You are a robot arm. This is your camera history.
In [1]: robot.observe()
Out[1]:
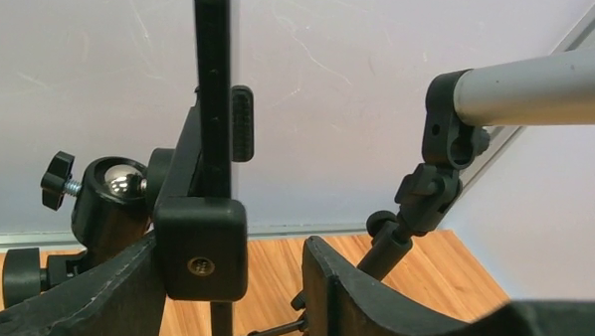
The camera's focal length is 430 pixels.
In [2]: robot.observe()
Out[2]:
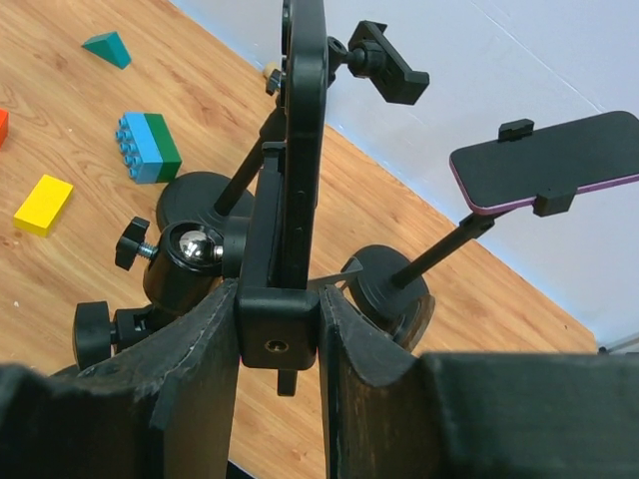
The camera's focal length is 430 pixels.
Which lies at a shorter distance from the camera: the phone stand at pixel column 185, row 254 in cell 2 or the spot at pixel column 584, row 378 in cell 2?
The spot at pixel column 584, row 378 in cell 2.
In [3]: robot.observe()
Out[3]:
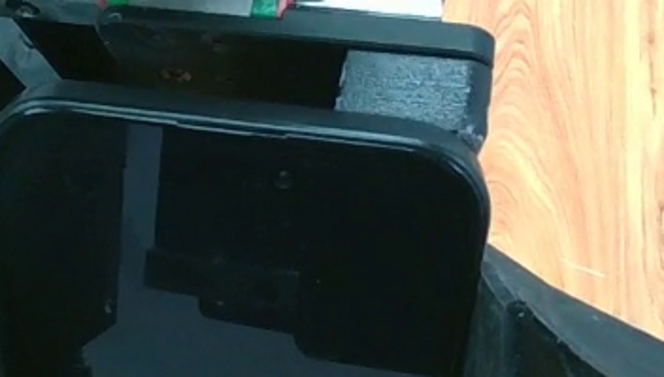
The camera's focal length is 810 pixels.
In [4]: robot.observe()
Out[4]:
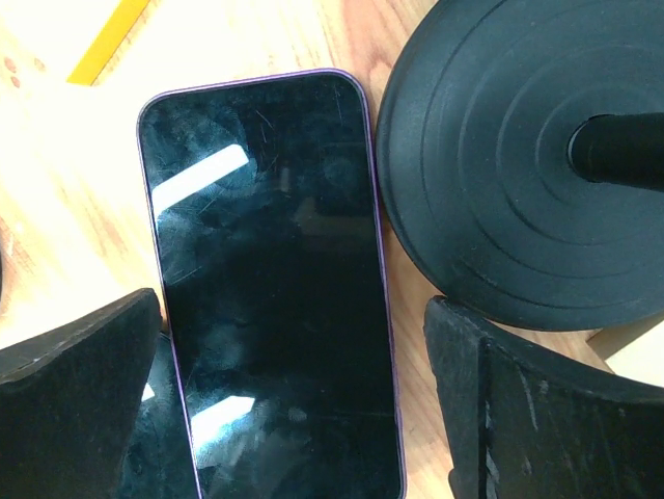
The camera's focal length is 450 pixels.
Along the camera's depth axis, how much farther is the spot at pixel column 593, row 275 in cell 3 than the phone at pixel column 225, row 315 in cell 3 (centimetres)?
About 30.5 centimeters.
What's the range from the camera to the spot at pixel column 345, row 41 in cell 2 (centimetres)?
About 57.8 centimeters.
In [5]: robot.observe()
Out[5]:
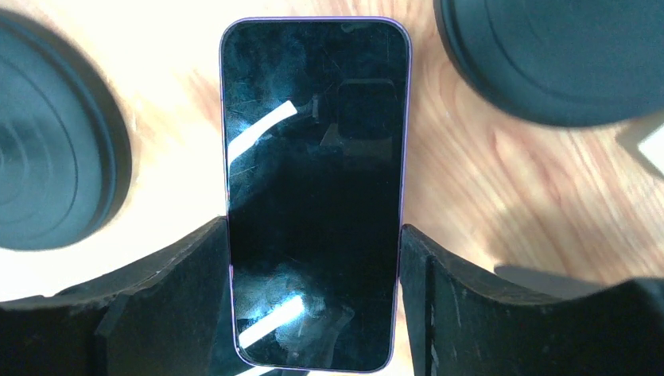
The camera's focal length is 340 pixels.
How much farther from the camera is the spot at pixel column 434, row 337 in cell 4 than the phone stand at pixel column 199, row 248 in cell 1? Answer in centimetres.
2.3 centimeters.
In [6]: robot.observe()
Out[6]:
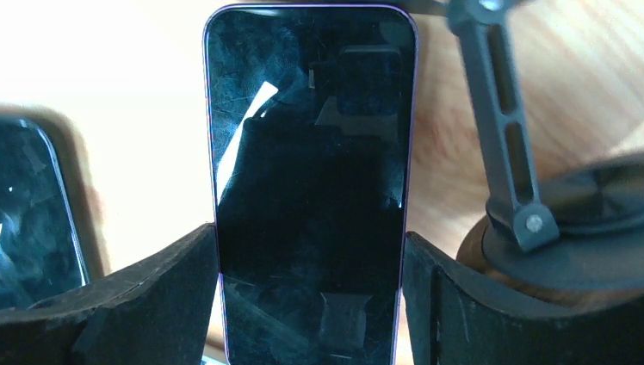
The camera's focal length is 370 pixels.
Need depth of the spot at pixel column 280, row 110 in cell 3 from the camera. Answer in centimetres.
About 10.6 centimeters.
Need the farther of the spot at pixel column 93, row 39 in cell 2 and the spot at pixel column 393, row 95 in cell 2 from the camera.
The spot at pixel column 93, row 39 in cell 2.
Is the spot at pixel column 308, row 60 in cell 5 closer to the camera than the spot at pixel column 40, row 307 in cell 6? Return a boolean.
False
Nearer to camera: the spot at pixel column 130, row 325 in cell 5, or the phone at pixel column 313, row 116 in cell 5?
The spot at pixel column 130, row 325 in cell 5.
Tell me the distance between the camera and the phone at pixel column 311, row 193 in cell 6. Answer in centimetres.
About 13.3 centimeters.
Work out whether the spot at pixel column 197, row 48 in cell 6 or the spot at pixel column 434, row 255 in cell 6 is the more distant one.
The spot at pixel column 197, row 48 in cell 6.
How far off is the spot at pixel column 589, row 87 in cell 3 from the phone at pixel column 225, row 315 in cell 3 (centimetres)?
About 40.1 centimeters.
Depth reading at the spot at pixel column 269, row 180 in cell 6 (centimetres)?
About 13.3 centimeters.
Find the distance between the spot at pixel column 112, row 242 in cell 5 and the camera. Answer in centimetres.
About 17.8 centimeters.
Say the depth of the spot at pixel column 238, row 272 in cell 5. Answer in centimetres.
About 14.3 centimeters.
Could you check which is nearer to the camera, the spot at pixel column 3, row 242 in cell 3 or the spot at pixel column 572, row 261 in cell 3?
The spot at pixel column 3, row 242 in cell 3.
